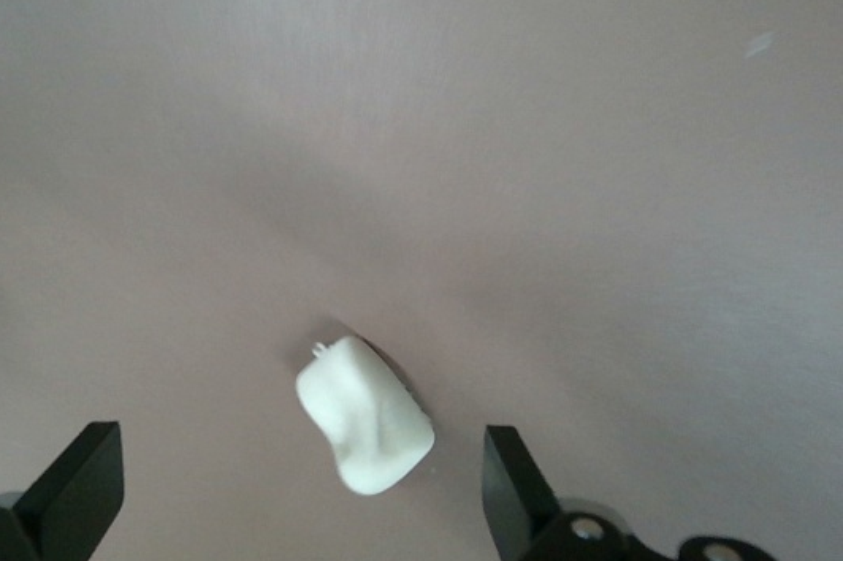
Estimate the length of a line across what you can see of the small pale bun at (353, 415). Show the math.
Real size: about 4.1 cm
Endpoints: (325, 436), (401, 381)
Size in the image = sqrt((401 - 325)^2 + (436 - 381)^2) = 94 px
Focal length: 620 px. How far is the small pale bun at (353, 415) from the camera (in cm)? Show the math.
Depth = focal length * real size / size in the image = 620 * 4.1 / 94 = 27.0 cm
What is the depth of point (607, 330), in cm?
26.0
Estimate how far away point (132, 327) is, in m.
0.311
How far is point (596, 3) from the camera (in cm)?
24.5
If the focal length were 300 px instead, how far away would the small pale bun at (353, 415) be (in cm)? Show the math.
Depth = focal length * real size / size in the image = 300 * 4.1 / 94 = 13.1 cm
